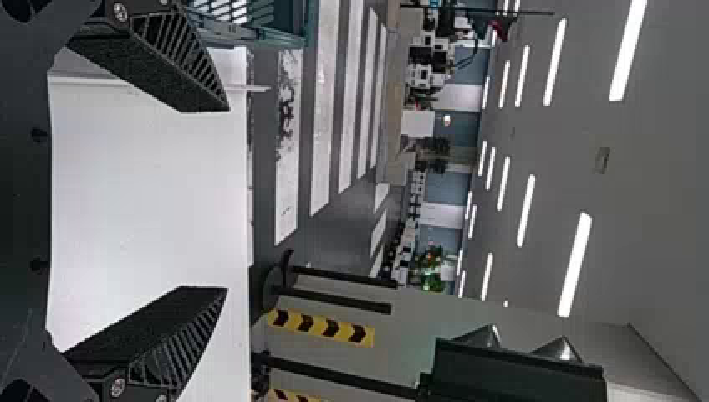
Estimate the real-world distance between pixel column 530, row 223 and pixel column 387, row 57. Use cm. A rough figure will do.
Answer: The distance of pixel column 530, row 223 from pixel column 387, row 57 is about 363 cm.
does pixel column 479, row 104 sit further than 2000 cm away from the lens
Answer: nope
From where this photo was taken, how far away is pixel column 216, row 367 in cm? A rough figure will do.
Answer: From the lens, pixel column 216, row 367 is about 60 cm away.
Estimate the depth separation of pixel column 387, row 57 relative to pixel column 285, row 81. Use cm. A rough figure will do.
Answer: The depth of pixel column 387, row 57 exceeds that of pixel column 285, row 81 by 373 cm.
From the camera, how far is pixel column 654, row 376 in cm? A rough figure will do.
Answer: Pixel column 654, row 376 appears at a camera distance of 223 cm.
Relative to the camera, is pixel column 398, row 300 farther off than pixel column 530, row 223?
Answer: nope
